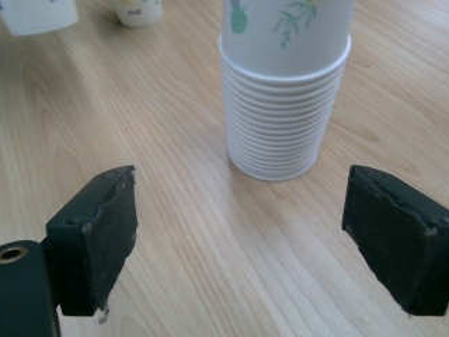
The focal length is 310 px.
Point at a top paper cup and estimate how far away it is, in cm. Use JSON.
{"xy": [285, 37], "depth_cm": 13.6}
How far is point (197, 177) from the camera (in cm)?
23.7
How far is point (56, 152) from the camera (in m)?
0.264
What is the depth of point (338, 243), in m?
0.199
